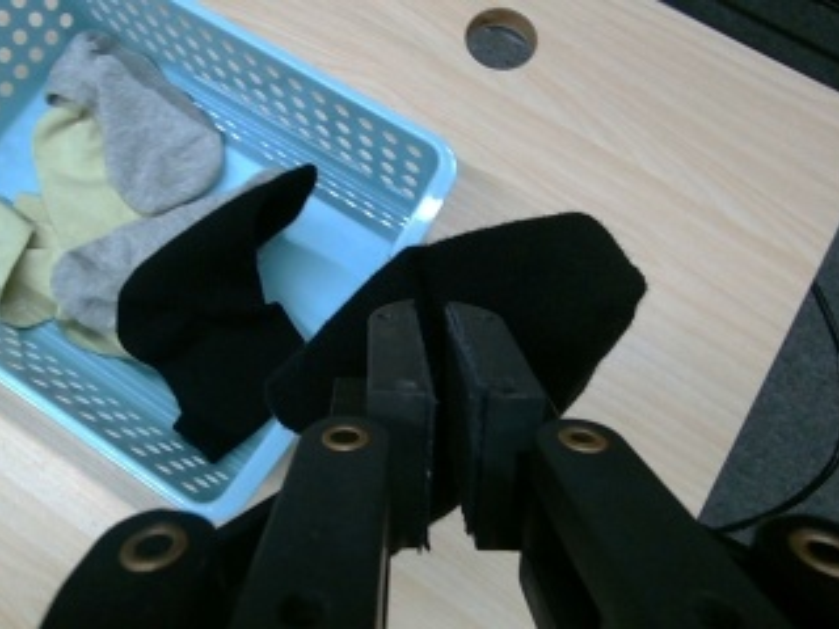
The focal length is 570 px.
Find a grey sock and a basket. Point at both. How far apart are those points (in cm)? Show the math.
Grey sock: at (163, 145), depth ≈ 36.4 cm
Basket: at (292, 119), depth ≈ 34.4 cm
Difference across the image ≈ 8.6 cm
Depth difference = 36.4 - 34.4 = 2.0 cm
Straight-line distance = √(difference across the image² + depth difference²) = √(8.6² + 2.0²) = 8.8 cm
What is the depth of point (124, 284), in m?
0.32
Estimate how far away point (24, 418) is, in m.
0.34
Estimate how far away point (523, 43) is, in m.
0.40
